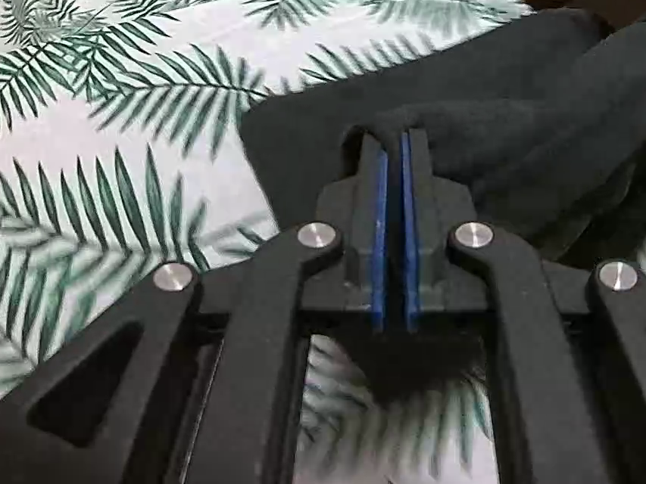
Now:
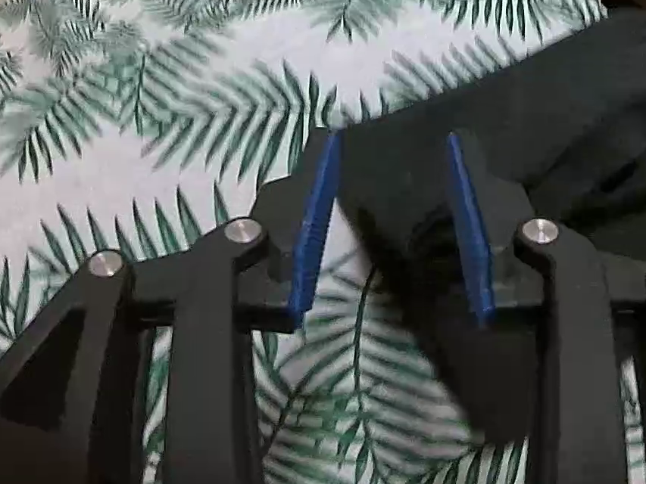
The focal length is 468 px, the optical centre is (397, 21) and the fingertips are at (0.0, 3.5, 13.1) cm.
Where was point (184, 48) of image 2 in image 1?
[133, 29]
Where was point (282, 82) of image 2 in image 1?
[215, 63]
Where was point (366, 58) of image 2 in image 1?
[293, 45]
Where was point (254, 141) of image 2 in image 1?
[186, 111]
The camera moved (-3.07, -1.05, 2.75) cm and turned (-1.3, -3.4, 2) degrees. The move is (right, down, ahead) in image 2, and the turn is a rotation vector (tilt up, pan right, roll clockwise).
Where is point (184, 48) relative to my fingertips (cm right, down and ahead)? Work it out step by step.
Same point in image 1: (133, 29)
Lens distortion: large, but it mostly cancels out here
With the camera's turn undone = (133, 29) rotated by (1.3, 3.4, -2) degrees = (169, 27)
Parallax in y = 27 - 48 = -21 px
Pixels from centre = 27 - 21 = 6 px
Depth = (focal length * move down - pixels from centre * move ahead) / parallax = (468 * (-1.05) - 6 * 2.75) / (-21) = (-491.4 - 16.5) / (-21) = -507.9 / (-21) = 24.2 cm
Right of the camera ≈ -11.9 cm
Down from the camera ≈ 1.5 cm
From the fingertips = (right, down, depth) - fingertips = (-11.9, 1.5, 24.2) - (0.0, 3.5, 13.1) = (-11.9, -2.0, 11.1) cm
Between the fingers? no
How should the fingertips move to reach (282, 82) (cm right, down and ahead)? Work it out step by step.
Same point in image 1: (215, 63)
Lens distortion: too large to triangulate
Estimated depth ≈ 24.7 cm
Right of the camera ≈ -6.2 cm
Down from the camera ≈ 3.3 cm
From the fingertips = (right, down, depth) - fingertips = (-6.2, 3.3, 24.7) - (0.0, 3.5, 13.1) = (-6.2, -0.2, 11.6) cm
Between the fingers? no
